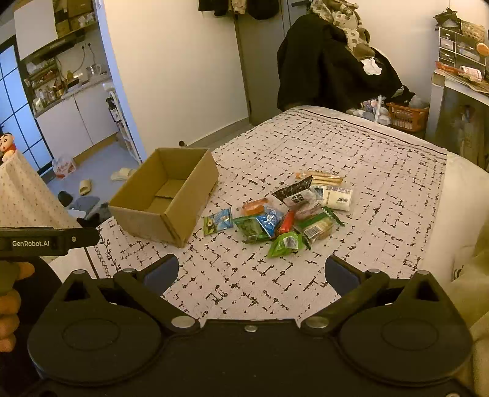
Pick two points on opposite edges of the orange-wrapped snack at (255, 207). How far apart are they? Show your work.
Physical size ≈ 4.4 cm
Endpoints: (241, 211), (263, 205)
Size in the image = √((263 − 241)² + (211 − 205)²) = 23 px
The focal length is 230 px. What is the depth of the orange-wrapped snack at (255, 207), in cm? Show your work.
Distance = focal length × physical size / size in the image = 230 × 4.4 / 23 = 44.0 cm
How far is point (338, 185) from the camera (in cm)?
44.2
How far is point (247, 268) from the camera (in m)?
0.35
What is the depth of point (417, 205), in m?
0.36
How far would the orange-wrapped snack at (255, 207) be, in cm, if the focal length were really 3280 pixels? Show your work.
Distance = focal length × physical size / size in the image = 3280 × 4.4 / 23 = 627.5 cm
